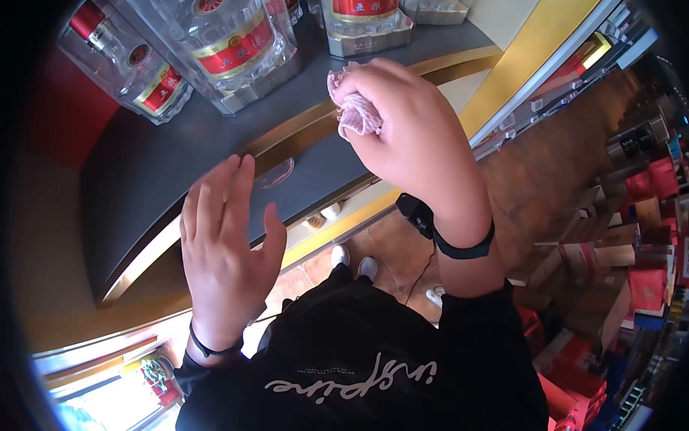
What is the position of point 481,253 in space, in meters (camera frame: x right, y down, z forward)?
(0.142, 0.040, 0.208)

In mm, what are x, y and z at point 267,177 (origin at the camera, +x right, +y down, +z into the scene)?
(-212, -103, 602)

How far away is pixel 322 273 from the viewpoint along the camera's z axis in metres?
1.512

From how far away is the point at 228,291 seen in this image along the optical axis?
173mm

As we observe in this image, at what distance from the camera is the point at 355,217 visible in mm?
1002

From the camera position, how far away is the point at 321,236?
3.213 ft

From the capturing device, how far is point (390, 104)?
0.144 m

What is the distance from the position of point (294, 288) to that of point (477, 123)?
4.798ft

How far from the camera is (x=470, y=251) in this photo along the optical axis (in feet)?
0.697

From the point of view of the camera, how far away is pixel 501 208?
58.07 inches

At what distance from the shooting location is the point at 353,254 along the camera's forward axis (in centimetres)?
150.3

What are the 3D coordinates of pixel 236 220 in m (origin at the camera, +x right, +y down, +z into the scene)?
(-0.087, 0.004, 0.171)

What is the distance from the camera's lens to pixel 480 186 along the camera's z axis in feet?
0.553

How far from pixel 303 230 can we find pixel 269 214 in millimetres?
758
